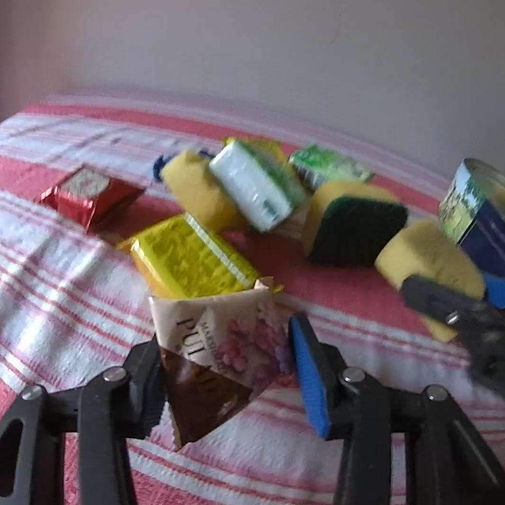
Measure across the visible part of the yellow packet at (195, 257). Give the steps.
Physical span ≈ 4.8 cm
Edge pixels: (153, 291), (220, 238)
Apparent span = √((220 − 153)² + (291 − 238)²) = 85 px
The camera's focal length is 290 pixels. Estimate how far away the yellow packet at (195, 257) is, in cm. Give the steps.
Depth = focal length × physical span / apparent span = 290 × 4.8 / 85 = 16.4 cm
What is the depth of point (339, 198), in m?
0.163
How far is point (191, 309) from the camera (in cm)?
9.5
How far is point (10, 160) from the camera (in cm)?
23.3
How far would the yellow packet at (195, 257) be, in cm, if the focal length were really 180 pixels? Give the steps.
Depth = focal length × physical span / apparent span = 180 × 4.8 / 85 = 10.2 cm
